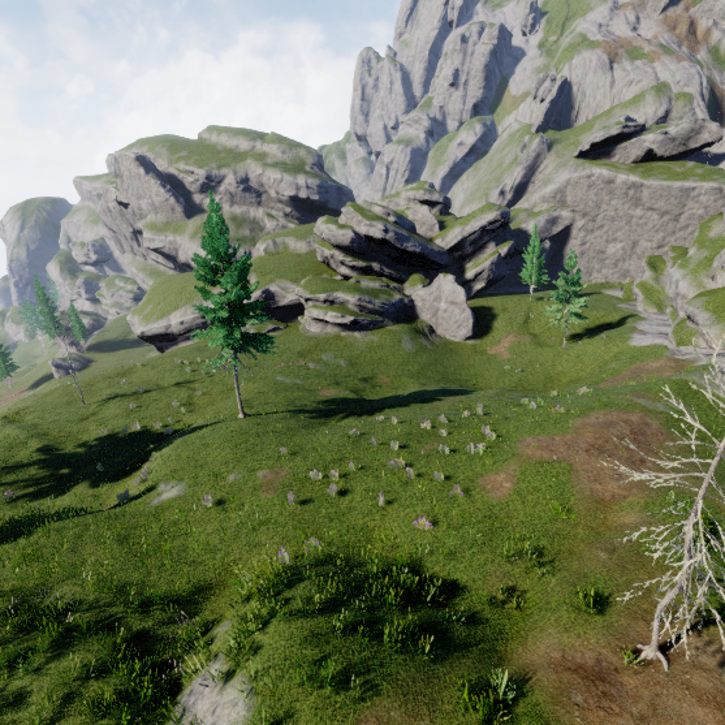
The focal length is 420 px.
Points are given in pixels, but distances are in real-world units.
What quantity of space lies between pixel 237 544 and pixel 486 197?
75134 millimetres

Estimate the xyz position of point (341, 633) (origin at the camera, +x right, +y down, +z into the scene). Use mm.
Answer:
(-576, 7509, 11721)

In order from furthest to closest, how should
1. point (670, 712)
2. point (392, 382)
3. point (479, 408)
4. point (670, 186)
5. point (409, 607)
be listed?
point (670, 186)
point (392, 382)
point (479, 408)
point (409, 607)
point (670, 712)

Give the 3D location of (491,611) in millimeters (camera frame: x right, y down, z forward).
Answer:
(4144, 7968, 13525)

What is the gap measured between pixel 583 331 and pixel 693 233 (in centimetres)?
2236

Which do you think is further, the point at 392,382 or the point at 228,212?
the point at 228,212

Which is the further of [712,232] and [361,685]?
[712,232]

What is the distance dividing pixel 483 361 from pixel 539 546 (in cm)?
3574

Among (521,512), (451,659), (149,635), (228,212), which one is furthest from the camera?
(228,212)

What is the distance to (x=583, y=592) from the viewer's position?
41.6 feet

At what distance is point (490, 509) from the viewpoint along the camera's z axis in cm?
1772

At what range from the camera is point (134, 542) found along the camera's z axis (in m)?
17.9

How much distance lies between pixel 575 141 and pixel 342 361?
6592 cm

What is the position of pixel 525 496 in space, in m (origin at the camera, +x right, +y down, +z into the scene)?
(7.01, 5.75, 18.03)

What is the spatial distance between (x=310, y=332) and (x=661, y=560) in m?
44.4

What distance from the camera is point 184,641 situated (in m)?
13.9

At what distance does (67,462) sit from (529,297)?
57141 mm

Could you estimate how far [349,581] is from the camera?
565 inches

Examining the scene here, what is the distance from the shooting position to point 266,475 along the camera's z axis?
72.8ft

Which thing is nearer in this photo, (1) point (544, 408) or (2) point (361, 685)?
(2) point (361, 685)

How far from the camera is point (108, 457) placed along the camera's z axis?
28.9m

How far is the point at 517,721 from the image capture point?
30.6 ft

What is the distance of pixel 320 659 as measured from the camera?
1079 cm
